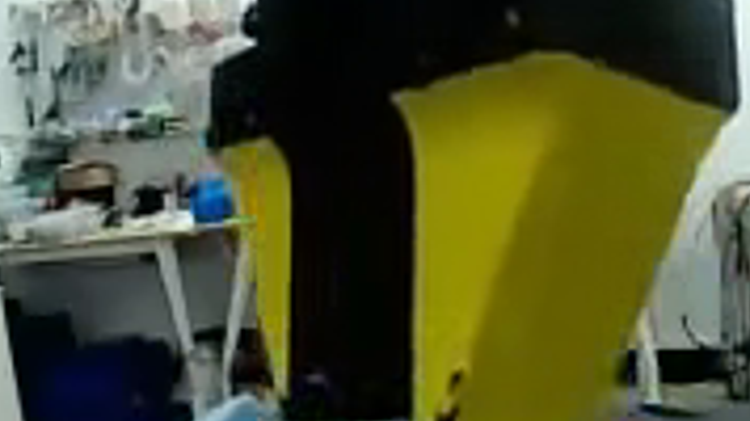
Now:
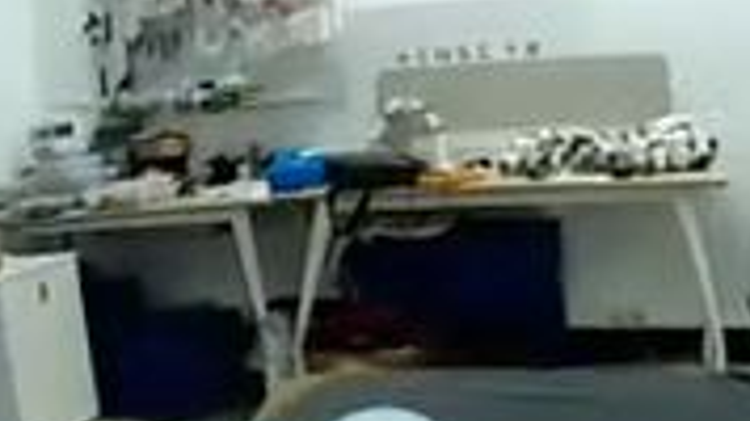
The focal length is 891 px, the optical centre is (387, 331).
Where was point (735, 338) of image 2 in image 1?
[669, 360]
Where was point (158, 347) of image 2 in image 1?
[85, 382]
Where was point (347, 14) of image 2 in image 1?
hidden
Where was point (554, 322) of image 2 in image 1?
hidden
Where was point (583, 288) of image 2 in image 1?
hidden
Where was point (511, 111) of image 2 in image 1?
hidden
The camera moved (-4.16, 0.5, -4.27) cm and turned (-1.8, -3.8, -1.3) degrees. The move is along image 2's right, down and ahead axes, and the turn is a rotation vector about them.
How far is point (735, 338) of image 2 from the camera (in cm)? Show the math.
Match in image 1: (669, 360)
Lens distortion: too large to triangulate
Estimated depth ≈ 301.0 cm
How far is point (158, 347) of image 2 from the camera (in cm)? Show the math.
Match in image 1: (85, 382)
Lens distortion: too large to triangulate
Estimated depth ≈ 302.5 cm
